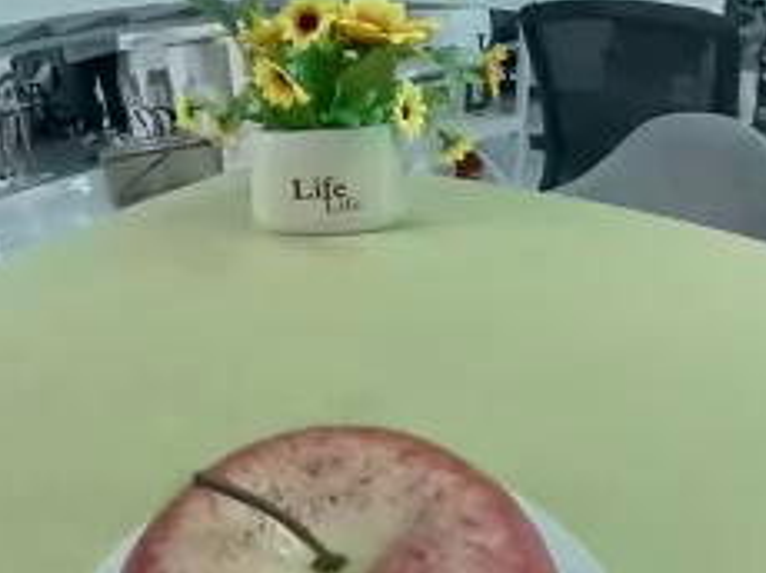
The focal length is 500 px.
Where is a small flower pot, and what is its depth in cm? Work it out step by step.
Pixel: (311, 181)
Edge pixels: (251, 179), (401, 179)
Span in the image = 401 - 251 = 150 px
Actual span ≈ 11.3 cm
Distance from the camera = focal length * actual span / span in the image = 500 * 11.3 / 150 = 37.7 cm
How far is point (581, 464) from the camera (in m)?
0.171
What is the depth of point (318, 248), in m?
0.359
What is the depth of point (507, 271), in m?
0.306
